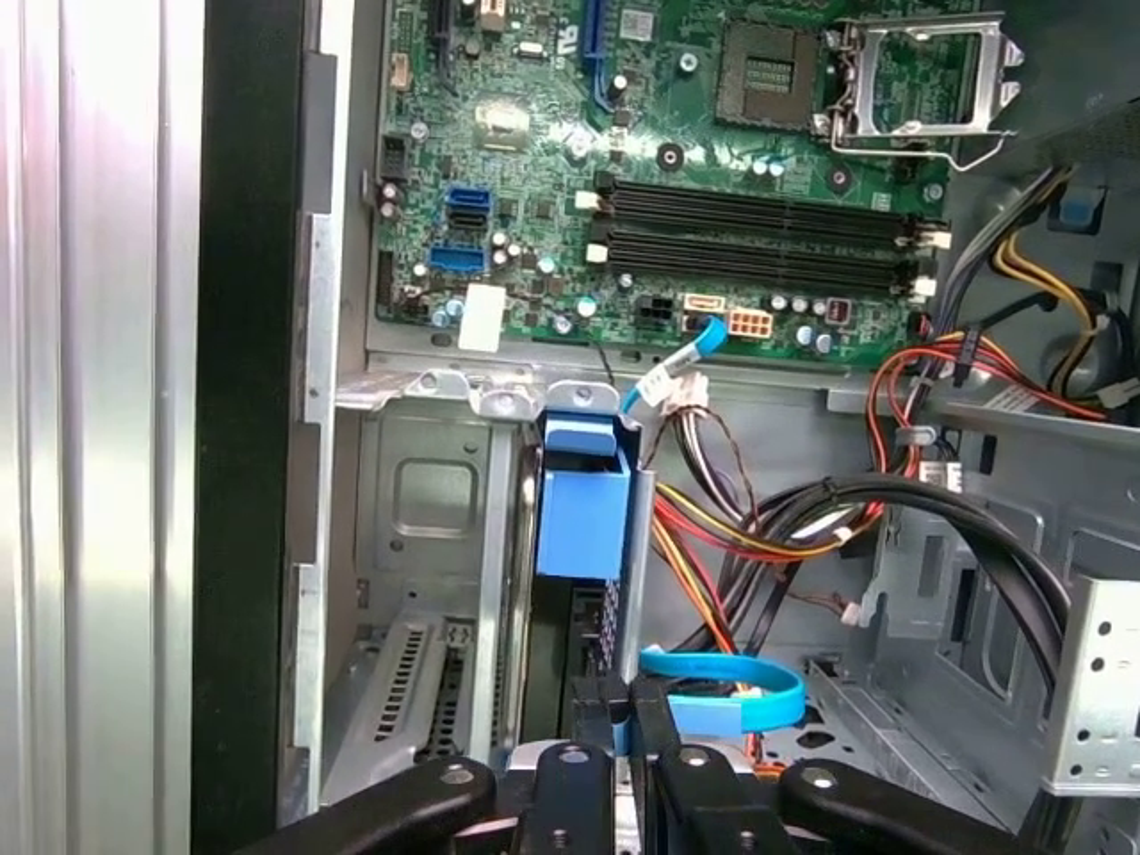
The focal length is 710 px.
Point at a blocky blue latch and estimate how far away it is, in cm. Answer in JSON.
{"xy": [583, 512], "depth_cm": 17.3}
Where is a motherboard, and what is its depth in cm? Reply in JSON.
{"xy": [615, 161], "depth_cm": 29.9}
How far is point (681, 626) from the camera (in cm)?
34.0
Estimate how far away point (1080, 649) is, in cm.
18.3
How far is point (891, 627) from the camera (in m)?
0.292
